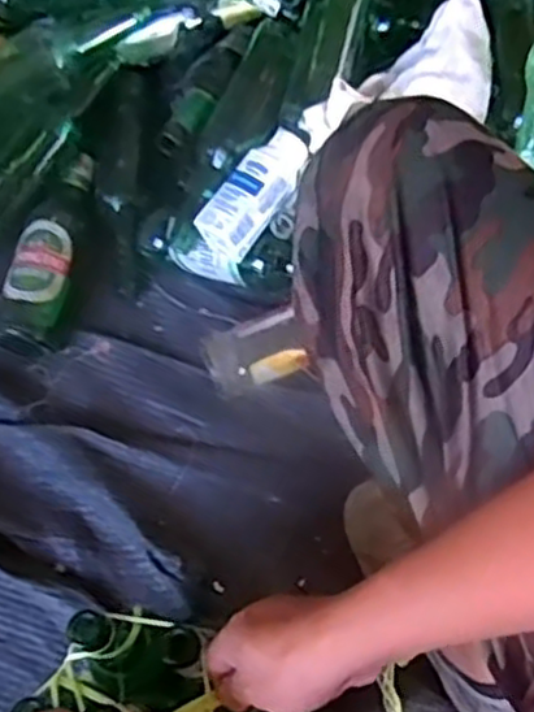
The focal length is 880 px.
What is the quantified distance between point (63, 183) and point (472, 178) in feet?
2.145

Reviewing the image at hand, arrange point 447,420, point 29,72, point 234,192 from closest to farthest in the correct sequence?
point 447,420
point 234,192
point 29,72

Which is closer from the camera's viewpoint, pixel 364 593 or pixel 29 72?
pixel 364 593

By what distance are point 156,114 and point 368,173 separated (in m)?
0.642

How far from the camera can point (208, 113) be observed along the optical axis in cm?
97.9

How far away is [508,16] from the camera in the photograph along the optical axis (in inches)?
34.66

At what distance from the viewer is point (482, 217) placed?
1.473 feet

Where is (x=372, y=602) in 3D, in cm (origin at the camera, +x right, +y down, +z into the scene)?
(5.7, 13.3, 46.3)

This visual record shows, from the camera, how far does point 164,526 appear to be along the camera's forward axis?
2.899ft

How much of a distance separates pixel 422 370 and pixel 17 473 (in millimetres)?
577

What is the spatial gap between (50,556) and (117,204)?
0.382 metres

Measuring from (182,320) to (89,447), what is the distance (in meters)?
0.179

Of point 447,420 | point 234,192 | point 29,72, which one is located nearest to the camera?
point 447,420

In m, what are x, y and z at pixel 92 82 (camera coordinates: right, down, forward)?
(-0.183, -0.290, 0.998)

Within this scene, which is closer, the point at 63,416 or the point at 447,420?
the point at 447,420

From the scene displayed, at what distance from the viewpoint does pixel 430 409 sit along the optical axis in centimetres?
46.5

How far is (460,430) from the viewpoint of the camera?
45.8 cm

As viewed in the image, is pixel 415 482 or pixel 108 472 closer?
pixel 415 482

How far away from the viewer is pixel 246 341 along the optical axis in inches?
36.86

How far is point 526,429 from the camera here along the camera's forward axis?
444mm

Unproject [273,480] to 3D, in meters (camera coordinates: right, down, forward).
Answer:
(0.008, 0.129, 0.900)

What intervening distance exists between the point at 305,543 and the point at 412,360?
1.465ft

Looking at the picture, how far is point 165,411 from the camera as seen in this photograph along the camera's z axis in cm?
93.9
